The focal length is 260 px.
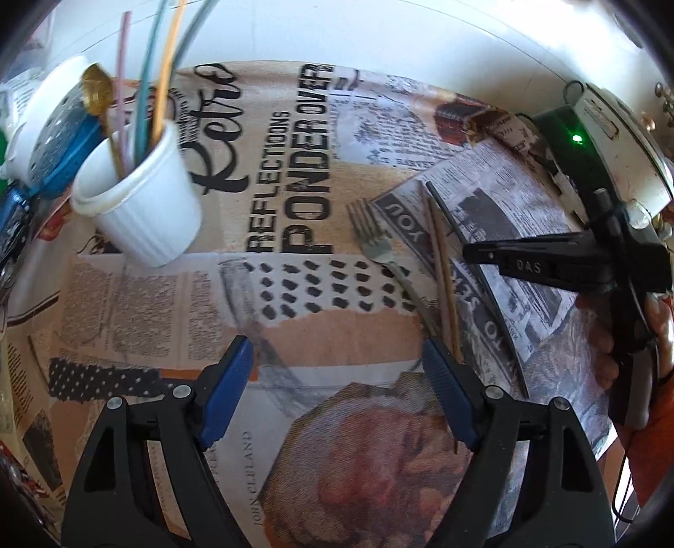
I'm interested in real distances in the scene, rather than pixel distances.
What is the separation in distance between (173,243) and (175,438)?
16.2 centimetres

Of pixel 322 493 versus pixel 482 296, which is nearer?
pixel 322 493

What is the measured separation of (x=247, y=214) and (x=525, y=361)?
0.941 ft

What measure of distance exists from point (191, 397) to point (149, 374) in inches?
4.98

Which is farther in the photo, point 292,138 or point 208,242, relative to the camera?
point 292,138

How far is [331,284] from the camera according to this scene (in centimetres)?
19.4

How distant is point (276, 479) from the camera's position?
0.128 meters

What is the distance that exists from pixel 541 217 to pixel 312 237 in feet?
1.022

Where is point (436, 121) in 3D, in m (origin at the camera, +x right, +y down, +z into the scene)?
(0.149, -0.228, 0.325)

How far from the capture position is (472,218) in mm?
242

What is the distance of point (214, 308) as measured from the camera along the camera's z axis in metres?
0.174

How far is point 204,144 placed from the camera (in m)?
0.247

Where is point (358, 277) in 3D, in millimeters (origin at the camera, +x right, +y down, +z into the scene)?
(16, 4, 199)

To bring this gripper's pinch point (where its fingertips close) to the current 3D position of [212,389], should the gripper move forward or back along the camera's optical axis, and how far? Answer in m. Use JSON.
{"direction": "back", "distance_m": 0.057}

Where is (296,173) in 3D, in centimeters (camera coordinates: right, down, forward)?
(-4.0, -9.5, 23.8)

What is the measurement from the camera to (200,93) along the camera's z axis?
27.1 cm

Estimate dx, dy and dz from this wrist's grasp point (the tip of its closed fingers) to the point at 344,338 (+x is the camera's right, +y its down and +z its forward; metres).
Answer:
(0.005, 0.012, 0.047)

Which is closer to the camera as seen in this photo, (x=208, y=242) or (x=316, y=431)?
(x=316, y=431)

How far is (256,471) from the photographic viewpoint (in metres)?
0.129

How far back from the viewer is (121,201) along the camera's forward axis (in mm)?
105

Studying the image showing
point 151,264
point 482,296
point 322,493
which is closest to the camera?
point 322,493

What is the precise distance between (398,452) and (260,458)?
0.311 feet

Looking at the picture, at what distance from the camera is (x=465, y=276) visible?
0.212 m

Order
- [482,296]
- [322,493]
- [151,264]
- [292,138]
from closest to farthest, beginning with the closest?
[322,493] → [151,264] → [482,296] → [292,138]

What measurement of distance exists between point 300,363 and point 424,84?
0.375 m

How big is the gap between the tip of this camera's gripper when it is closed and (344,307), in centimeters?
5.8

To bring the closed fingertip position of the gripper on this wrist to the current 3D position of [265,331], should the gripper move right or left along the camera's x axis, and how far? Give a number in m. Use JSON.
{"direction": "left", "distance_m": 0.050}
